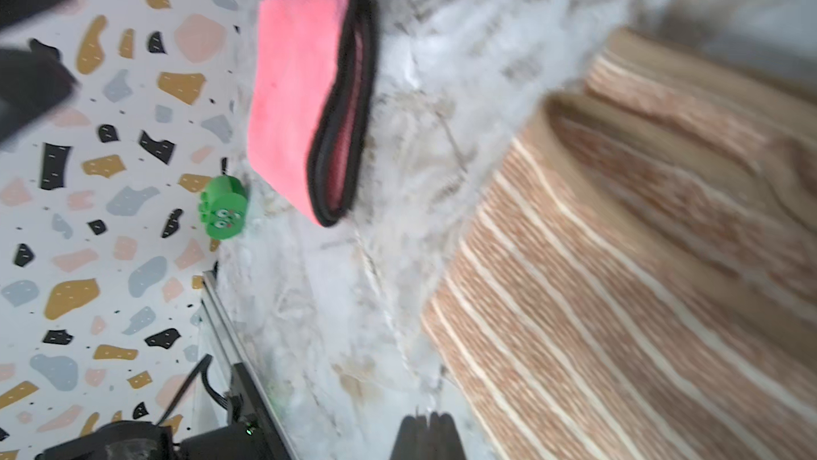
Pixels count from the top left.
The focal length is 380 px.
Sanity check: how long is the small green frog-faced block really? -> Estimated 68 millimetres.
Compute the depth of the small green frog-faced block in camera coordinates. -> 410 millimetres from the camera.
